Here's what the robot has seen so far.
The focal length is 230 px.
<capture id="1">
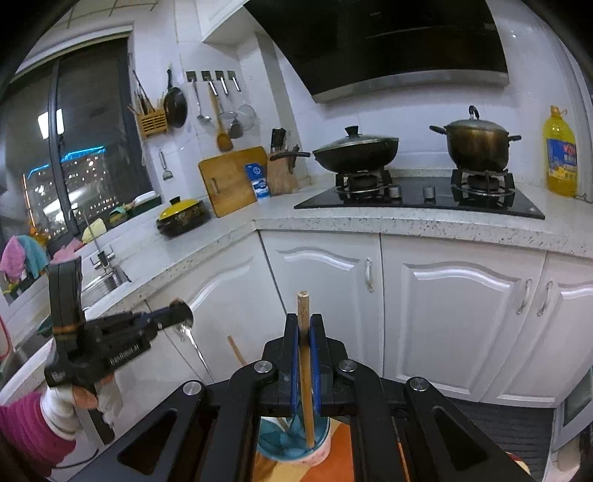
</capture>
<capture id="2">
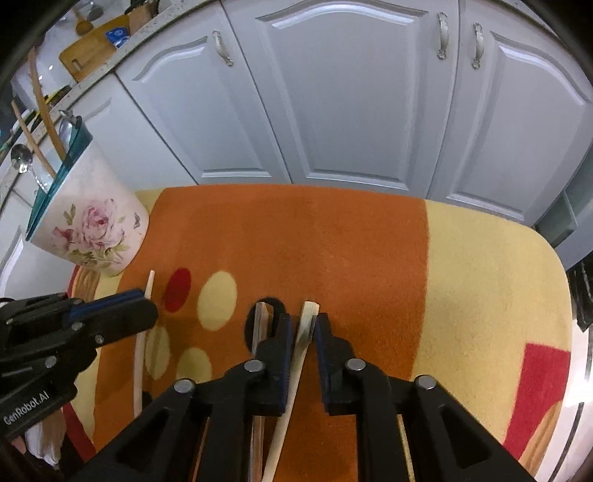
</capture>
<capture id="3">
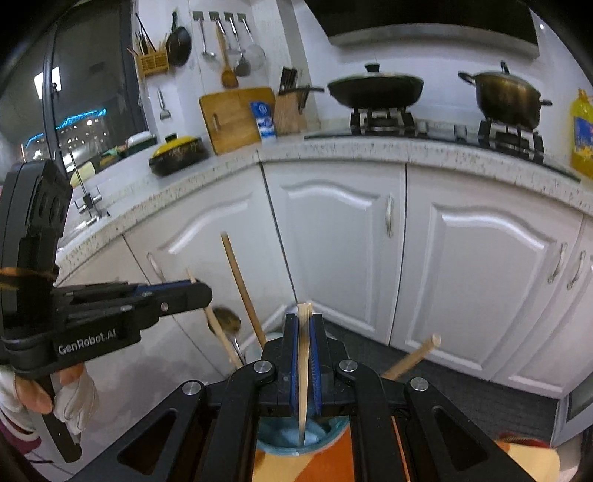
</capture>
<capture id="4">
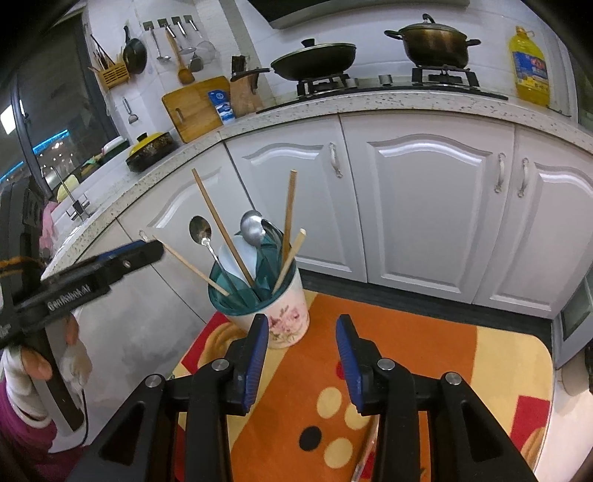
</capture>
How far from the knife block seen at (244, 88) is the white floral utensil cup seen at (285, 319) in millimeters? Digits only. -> 1084
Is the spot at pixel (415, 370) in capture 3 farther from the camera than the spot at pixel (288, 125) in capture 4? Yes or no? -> yes
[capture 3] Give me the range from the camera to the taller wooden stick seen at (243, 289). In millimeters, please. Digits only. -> 178
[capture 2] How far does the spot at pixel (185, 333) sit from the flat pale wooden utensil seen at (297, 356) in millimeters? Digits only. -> 83
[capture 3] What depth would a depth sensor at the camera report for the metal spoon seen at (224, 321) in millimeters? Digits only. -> 184
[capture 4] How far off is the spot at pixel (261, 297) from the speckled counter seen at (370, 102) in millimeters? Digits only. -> 468
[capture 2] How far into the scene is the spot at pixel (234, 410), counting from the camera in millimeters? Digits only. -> 57
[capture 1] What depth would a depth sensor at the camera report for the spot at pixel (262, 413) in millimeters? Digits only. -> 67
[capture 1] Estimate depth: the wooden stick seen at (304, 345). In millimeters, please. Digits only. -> 115
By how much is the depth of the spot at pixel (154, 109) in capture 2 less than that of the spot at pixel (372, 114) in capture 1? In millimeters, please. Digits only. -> 342
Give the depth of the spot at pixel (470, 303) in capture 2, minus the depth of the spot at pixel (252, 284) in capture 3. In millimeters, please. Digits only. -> -699
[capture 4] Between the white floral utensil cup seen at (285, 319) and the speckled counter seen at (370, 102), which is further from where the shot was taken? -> speckled counter
